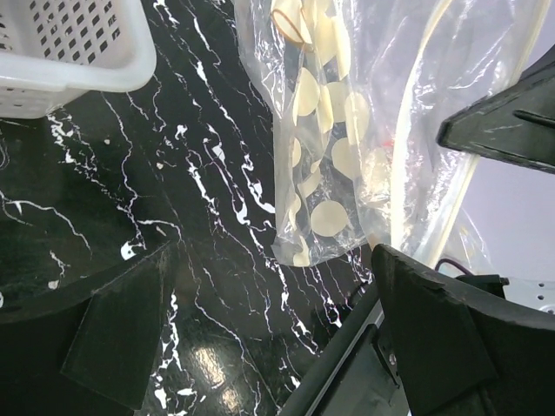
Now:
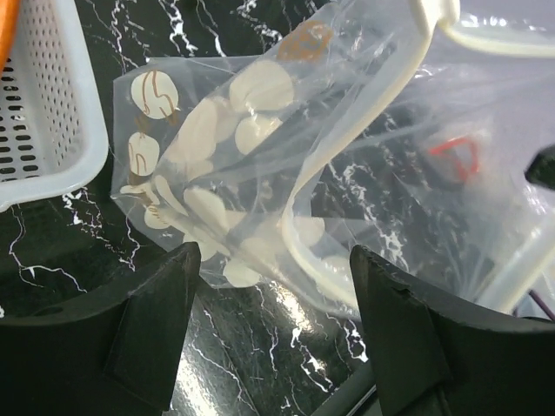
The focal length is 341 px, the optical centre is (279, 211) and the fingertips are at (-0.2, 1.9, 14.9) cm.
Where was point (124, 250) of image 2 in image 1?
[122, 197]
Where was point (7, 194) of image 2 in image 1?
[65, 75]
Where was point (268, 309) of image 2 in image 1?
[259, 272]
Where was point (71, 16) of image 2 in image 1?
out of view
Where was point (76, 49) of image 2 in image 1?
out of view
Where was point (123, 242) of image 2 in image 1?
[120, 189]
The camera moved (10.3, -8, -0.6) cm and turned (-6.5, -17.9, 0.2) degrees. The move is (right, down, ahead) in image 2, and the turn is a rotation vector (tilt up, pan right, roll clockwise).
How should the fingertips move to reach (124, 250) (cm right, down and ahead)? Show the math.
In image 1: (122, 197)
Lens distortion: small
Without the rotation = (122, 197) rotated by (6.5, 17.9, -0.2) degrees = (237, 161)
Parallax in x = 237 - 124 = 113 px
Pixels from centre = 237 - 279 = -42 px
Depth = (focal length * move right - pixels from centre * move ahead) / parallax = (341 * 10.3 - (-42) * (-0.6)) / 113 = (3512.3 - 25.2) / 113 = 3487.1 / 113 = 30.9 cm
Right of the camera = (x - centre x) * depth / focal length = (124 - 279) * 30.9 / 341 = -14.0 cm
Down from the camera = (y - centre y) * depth / focal length = (250 - 211) * 30.9 / 341 = 3.5 cm
Offset = (right, down, depth) - fingertips = (-14.0, 3.5, 30.9) - (-0.2, 1.9, 14.9) = (-13.8, 1.6, 16.0) cm
Between the fingers? no
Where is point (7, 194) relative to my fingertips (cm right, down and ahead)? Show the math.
In image 1: (65, 75)
Lens distortion: small
Without the rotation = (65, 75) rotated by (6.5, 17.9, -0.2) degrees = (186, 50)
Parallax in x = 186 - 7 = 179 px
Pixels from centre = 186 - 279 = -93 px
Depth = (focal length * move right - pixels from centre * move ahead) / parallax = (341 * 10.3 - (-93) * (-0.6)) / 179 = (3512.3 - 55.8) / 179 = 3456.5 / 179 = 19.3 cm
Right of the camera ≈ -15.7 cm
Down from the camera ≈ -1.0 cm
Offset = (right, down, depth) - fingertips = (-15.7, -1.0, 19.3) - (-0.2, 1.9, 14.9) = (-15.5, -2.9, 4.4) cm
Between the fingers? no
